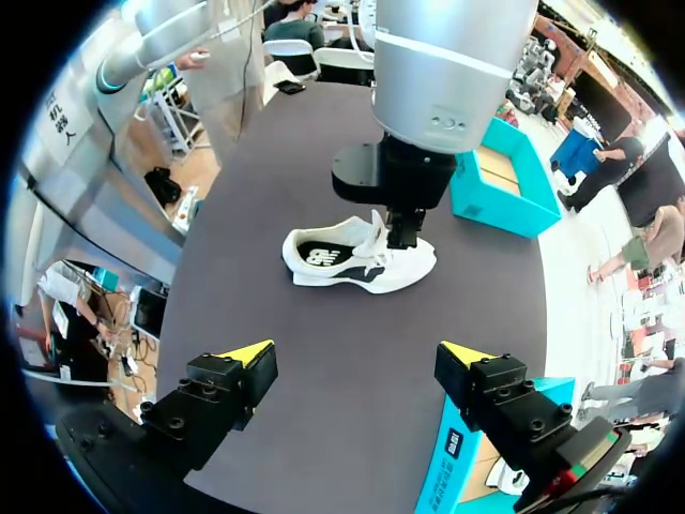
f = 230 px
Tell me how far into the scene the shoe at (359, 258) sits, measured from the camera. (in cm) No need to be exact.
36
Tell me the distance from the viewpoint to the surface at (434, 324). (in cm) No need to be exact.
43
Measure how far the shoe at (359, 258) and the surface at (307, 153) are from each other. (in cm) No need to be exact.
37
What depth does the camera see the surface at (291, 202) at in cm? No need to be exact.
49
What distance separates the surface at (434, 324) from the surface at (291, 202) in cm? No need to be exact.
41
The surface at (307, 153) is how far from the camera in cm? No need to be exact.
55
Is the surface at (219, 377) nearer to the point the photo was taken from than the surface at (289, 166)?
yes
